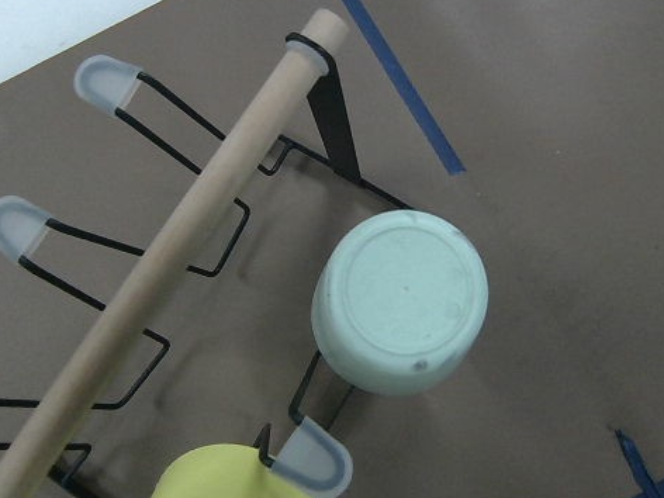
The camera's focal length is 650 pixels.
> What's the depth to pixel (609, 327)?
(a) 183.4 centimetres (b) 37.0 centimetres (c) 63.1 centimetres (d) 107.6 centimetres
(b) 37.0 centimetres
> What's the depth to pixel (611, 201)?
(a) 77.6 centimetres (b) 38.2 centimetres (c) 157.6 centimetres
(b) 38.2 centimetres
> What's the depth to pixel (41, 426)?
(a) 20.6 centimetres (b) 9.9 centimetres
(a) 20.6 centimetres
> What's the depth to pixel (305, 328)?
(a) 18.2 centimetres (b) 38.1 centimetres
(b) 38.1 centimetres
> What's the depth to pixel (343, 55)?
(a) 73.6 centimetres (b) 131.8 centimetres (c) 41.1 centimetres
(c) 41.1 centimetres
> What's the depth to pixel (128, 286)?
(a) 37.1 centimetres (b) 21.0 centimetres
(b) 21.0 centimetres
